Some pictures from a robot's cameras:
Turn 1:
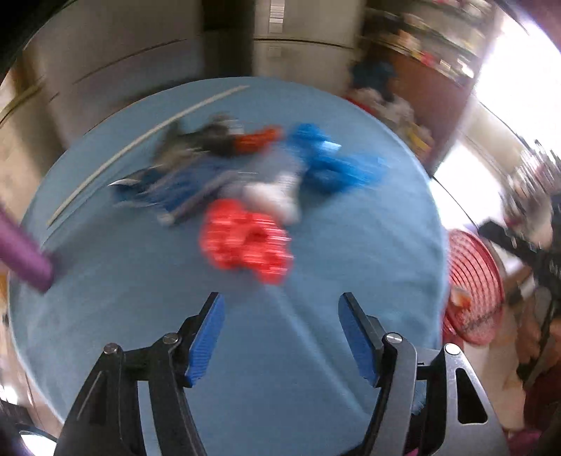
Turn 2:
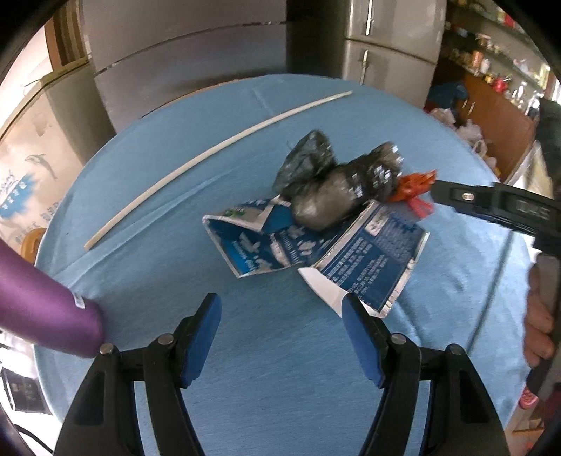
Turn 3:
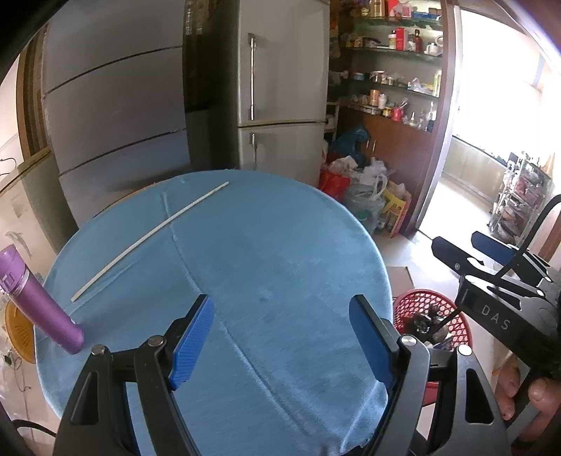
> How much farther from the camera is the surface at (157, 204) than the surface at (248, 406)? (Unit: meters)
0.356 meters
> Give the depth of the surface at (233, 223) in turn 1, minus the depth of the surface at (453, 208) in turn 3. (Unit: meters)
-1.782 meters
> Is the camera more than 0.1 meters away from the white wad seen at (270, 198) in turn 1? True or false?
true
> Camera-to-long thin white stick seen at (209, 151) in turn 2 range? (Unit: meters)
0.258 meters
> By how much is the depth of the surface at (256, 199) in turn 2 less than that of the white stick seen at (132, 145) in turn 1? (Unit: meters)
0.083 meters
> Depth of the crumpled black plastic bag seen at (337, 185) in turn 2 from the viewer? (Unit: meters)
0.160 meters
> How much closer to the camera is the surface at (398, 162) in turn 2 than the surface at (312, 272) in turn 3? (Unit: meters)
0.218 meters
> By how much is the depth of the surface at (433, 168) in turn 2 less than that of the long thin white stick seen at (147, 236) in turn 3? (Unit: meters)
0.192 meters
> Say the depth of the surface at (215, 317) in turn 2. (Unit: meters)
0.104 meters
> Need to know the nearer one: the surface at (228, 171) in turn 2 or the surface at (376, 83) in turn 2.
the surface at (228, 171) in turn 2
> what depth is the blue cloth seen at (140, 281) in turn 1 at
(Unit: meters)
0.183 meters
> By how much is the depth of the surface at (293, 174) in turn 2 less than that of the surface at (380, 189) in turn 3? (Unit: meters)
1.054 meters
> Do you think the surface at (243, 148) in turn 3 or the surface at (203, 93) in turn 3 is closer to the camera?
the surface at (243, 148) in turn 3
